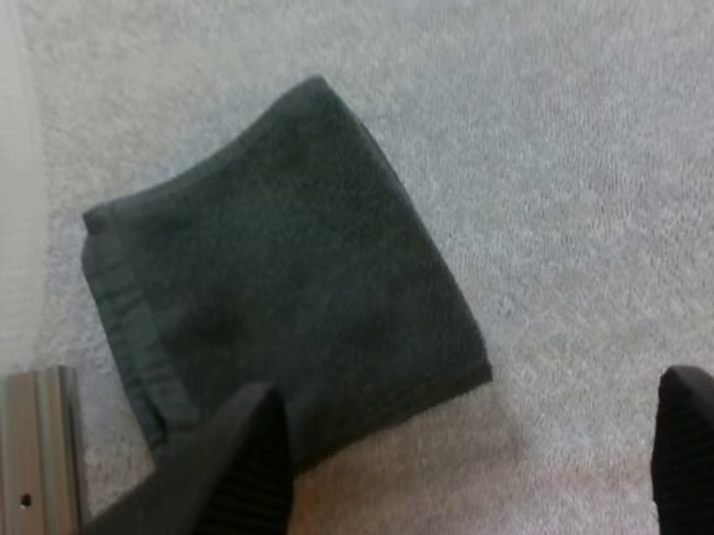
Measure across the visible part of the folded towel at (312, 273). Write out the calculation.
Real span ≈ 14.8 cm
Endpoints: (119, 370), (420, 219)
Span in pixels = sqrt((420 - 119)^2 + (370 - 219)^2) = 337 px
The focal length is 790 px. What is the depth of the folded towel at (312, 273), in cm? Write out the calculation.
Distance = focal length * real span / span in pixels = 790 * 14.8 / 337 = 34.7 cm
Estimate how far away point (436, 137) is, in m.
0.409
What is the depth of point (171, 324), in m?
0.355
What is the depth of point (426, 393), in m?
0.355
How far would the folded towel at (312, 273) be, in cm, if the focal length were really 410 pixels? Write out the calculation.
Distance = focal length * real span / span in pixels = 410 * 14.8 / 337 = 18.0 cm
